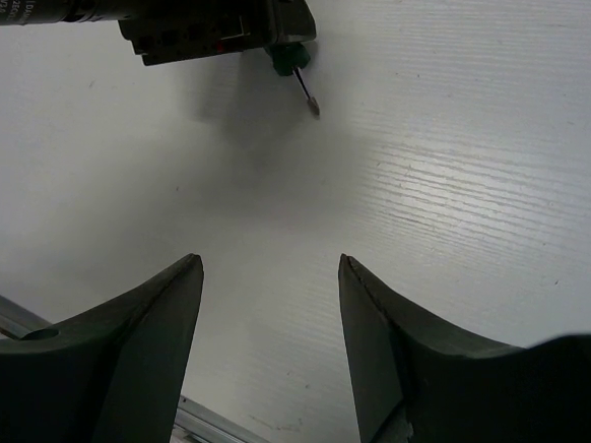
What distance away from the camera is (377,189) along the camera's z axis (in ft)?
0.811

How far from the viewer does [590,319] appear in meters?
0.200

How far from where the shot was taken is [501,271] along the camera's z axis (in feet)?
0.712

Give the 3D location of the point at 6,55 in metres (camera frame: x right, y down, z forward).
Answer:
(-0.297, -0.171, 0.397)

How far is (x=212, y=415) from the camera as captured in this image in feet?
0.845

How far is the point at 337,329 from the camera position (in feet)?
0.789

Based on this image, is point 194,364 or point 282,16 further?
point 194,364

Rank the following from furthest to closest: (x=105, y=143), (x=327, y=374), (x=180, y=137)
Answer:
(x=105, y=143)
(x=180, y=137)
(x=327, y=374)

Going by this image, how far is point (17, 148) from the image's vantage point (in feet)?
1.203

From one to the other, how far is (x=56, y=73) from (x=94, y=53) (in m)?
0.048

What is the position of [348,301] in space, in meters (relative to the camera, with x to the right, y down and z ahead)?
(0.017, 0.026, 0.129)

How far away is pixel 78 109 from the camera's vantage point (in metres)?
0.348

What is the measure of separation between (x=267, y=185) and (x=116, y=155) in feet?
0.464

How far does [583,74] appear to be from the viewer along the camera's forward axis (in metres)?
0.220

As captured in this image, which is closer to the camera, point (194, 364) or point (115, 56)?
point (194, 364)

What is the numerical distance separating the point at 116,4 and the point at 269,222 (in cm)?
14.9

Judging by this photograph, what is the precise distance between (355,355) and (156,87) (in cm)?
28.6

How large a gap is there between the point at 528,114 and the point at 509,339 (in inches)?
4.94

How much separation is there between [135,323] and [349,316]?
6.7 cm

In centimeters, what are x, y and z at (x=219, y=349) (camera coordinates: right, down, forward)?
(-5.1, 8.5, 26.4)

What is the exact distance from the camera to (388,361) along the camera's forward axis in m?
0.080

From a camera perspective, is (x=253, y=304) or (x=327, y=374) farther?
(x=253, y=304)

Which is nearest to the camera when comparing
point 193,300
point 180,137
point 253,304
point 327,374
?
point 193,300
